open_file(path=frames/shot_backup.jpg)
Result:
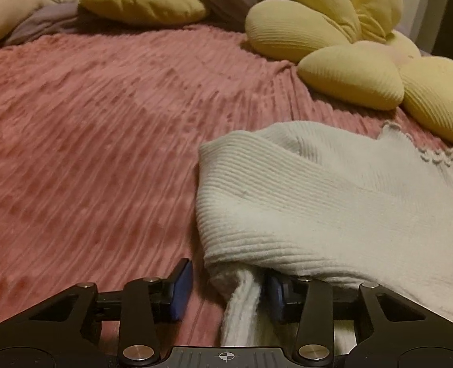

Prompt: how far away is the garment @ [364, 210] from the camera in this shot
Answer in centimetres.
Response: 17.1cm.

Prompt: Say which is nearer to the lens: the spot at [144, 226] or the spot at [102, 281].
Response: The spot at [102, 281].

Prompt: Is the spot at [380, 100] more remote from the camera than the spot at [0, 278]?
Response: Yes.

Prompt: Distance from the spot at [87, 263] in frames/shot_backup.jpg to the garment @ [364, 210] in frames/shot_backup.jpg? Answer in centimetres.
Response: 17.4cm.

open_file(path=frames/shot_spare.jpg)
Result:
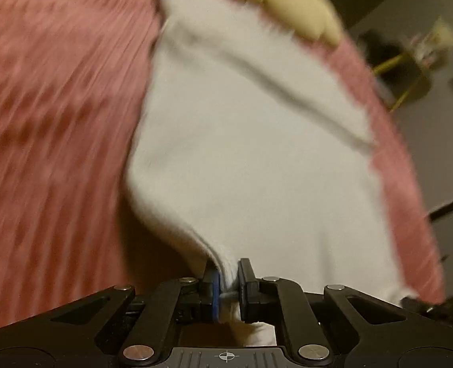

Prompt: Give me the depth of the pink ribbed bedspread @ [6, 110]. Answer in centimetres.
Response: 17.0cm.

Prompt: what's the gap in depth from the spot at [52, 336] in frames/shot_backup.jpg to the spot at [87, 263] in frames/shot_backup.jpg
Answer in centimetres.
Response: 10.5cm.

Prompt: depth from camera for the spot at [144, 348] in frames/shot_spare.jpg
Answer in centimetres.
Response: 6.1cm.

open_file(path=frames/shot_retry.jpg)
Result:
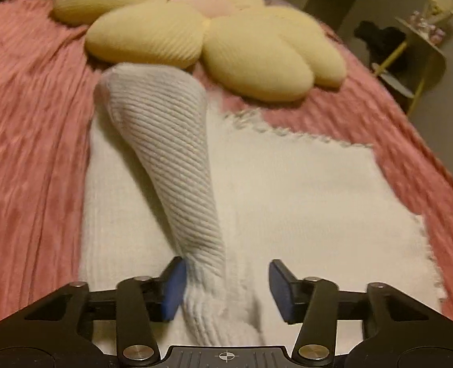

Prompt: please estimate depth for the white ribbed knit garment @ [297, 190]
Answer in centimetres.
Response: 27.6cm.

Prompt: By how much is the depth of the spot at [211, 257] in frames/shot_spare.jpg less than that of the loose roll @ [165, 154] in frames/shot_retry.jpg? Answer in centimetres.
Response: 3.2cm.

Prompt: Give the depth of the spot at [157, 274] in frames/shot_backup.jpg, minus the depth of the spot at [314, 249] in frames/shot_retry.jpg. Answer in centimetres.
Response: -7.4cm.

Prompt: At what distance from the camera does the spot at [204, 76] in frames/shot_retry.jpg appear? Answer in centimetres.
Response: 36.9cm.

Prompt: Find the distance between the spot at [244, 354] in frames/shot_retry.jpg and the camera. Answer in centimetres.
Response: 6.0cm.

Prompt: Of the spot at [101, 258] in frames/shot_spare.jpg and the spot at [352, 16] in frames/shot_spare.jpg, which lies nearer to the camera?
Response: The spot at [101, 258] in frames/shot_spare.jpg.

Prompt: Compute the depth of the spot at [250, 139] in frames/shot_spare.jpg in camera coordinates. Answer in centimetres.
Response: 30.2cm.

